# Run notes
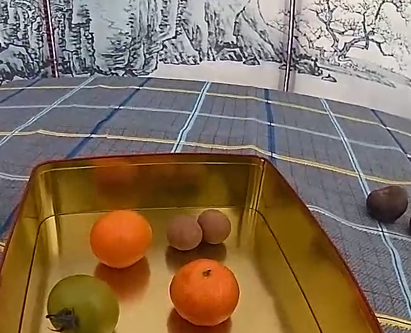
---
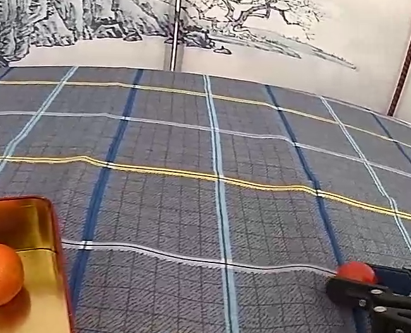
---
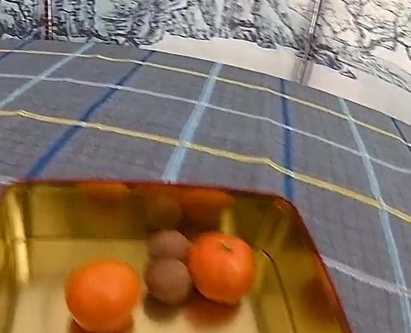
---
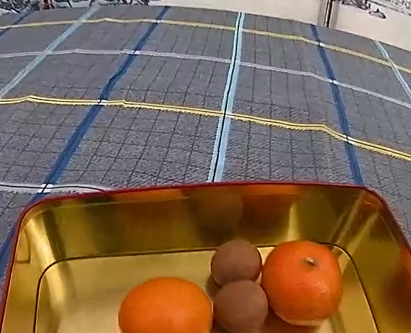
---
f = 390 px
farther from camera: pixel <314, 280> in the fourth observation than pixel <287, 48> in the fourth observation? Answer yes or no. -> no
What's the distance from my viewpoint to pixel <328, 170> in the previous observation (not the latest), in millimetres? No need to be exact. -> 398
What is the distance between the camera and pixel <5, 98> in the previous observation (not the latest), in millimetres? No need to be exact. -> 402
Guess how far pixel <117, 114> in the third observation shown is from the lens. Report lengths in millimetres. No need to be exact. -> 402
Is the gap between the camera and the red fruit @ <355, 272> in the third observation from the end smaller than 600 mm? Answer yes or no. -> yes
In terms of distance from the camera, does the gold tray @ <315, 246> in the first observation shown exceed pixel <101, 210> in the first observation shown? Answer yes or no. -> no
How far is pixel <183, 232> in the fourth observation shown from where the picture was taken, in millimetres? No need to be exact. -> 189
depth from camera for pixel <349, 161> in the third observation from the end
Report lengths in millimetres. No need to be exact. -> 477
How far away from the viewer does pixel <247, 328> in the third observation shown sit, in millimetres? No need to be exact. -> 211
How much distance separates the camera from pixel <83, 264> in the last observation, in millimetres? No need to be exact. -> 185
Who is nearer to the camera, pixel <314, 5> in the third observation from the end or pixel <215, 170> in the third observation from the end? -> pixel <215, 170> in the third observation from the end
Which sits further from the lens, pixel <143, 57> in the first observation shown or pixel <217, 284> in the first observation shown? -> pixel <143, 57> in the first observation shown
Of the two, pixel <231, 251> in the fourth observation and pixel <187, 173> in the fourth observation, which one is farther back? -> pixel <187, 173> in the fourth observation
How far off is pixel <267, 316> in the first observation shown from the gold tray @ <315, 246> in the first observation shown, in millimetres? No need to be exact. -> 51
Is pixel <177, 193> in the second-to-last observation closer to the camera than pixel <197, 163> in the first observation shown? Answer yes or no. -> yes
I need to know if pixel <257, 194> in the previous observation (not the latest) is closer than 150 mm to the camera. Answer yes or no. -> no
